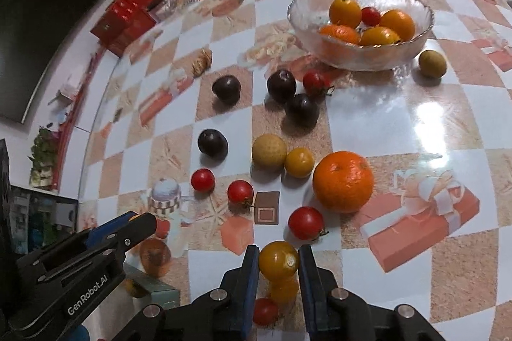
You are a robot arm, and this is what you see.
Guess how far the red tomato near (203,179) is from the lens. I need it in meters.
0.18
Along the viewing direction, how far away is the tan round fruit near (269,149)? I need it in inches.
6
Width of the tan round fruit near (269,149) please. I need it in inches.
1
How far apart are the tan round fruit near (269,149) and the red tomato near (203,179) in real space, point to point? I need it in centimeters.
6
